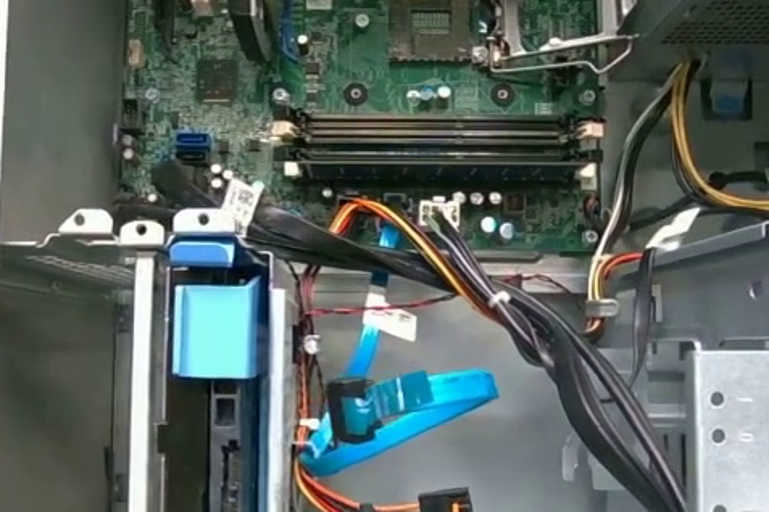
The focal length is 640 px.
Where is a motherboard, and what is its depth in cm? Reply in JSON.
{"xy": [310, 53], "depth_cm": 32.9}
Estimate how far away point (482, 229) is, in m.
0.317
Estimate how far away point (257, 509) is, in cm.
19.1
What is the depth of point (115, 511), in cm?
32.8
